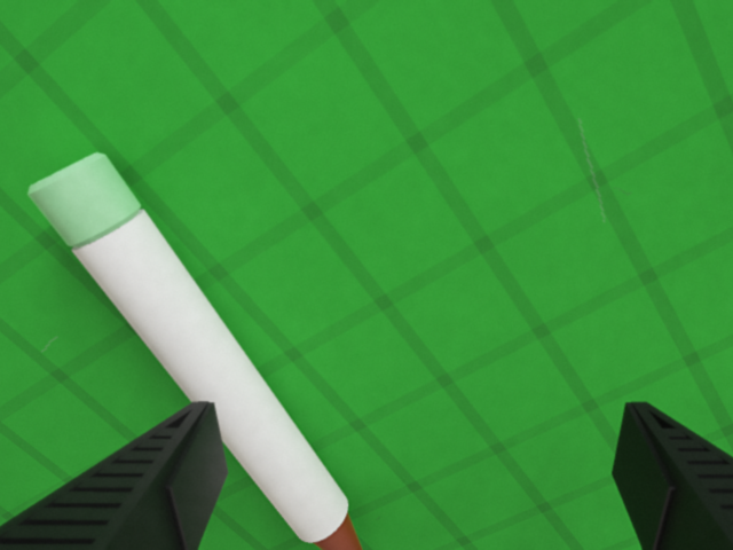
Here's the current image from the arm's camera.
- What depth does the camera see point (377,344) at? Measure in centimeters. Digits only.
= 12.5
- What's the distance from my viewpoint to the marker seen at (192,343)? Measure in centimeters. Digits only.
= 11.2
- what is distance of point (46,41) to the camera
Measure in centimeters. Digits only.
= 10.2
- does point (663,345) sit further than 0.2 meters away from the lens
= no
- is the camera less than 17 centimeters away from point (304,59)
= yes
